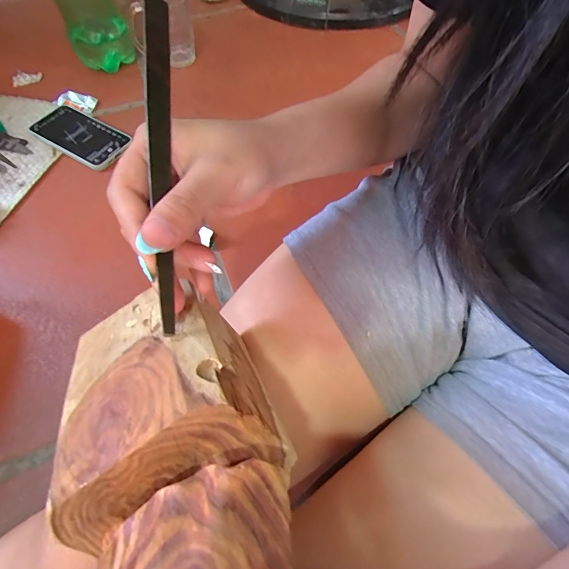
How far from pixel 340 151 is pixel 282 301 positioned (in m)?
0.122

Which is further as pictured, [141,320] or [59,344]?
[59,344]

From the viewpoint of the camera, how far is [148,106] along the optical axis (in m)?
0.180

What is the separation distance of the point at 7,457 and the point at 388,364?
1.218 feet

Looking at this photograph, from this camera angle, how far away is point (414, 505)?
7.41 inches

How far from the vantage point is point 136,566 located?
0.108m

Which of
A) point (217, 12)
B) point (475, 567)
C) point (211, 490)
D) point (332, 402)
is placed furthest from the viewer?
point (217, 12)

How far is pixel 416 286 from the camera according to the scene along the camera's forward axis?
0.859 ft

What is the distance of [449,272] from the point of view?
0.261m

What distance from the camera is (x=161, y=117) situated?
18.5cm

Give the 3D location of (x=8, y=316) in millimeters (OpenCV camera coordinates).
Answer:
(-324, 38, 412)

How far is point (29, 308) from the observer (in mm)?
416

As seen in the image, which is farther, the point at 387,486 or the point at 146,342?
the point at 387,486

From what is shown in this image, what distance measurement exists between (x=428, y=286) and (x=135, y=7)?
2.347 feet

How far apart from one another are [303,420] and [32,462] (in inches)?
11.19

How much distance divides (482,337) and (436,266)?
6.1 centimetres

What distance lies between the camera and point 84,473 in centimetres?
13.2

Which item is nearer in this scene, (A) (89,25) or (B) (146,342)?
(B) (146,342)

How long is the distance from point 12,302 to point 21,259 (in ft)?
0.199

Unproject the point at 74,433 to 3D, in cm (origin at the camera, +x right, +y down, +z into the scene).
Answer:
(-9.0, 6.3, 15.1)

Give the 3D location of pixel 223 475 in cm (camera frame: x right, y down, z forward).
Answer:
(-2.1, 6.6, 12.3)

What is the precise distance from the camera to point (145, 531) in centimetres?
11.7

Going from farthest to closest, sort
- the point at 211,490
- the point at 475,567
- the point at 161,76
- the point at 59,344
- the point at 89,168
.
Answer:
the point at 89,168
the point at 59,344
the point at 161,76
the point at 475,567
the point at 211,490
